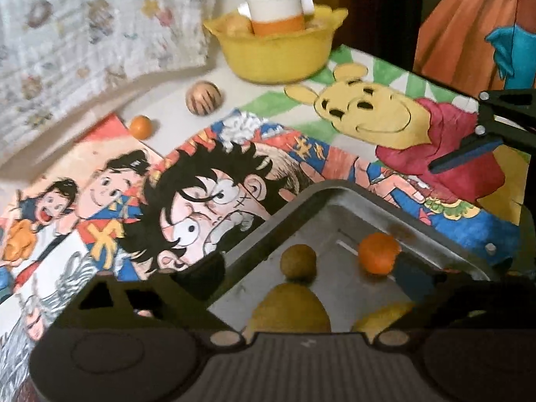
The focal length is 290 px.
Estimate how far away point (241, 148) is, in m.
0.33
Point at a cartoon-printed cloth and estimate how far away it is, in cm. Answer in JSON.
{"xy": [101, 3], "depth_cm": 23.5}
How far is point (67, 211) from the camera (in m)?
0.26
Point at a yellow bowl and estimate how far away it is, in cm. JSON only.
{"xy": [290, 57], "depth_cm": 37.3}
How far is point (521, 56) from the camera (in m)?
0.45
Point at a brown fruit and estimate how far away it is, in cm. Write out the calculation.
Location: (299, 260)
Endpoints: (280, 262), (316, 262)
Span in pixels = 316 - 280 = 36 px
True span ≈ 2.8 cm
Depth = focal length · true span / span in pixels = 290 · 2.8 / 36 = 22.6 cm
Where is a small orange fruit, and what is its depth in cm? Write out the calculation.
Location: (378, 251)
Endpoints: (369, 272), (386, 234)
Span in pixels = √((386 - 369)² + (272 - 234)²) = 42 px
True span ≈ 3.2 cm
Depth = focal length · true span / span in pixels = 290 · 3.2 / 42 = 22.1 cm
